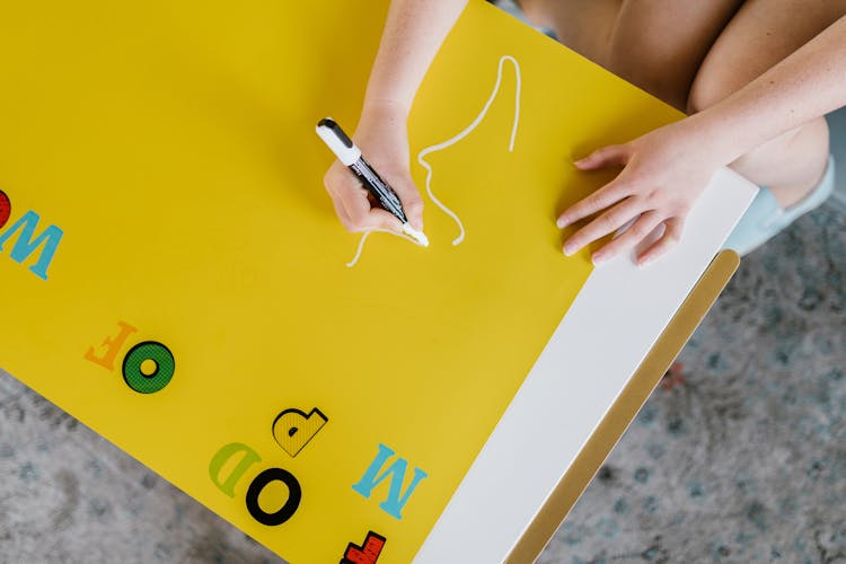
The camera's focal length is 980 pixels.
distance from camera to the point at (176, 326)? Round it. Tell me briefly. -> 34 in from the camera.
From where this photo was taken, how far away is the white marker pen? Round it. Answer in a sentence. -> The white marker pen sits about 32 in away.
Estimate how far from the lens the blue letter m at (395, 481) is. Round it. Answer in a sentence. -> I'd estimate 33 in.
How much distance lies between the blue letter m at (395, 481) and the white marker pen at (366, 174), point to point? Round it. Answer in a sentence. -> My estimate is 10 in.
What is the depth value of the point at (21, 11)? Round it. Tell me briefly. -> Around 35 in.
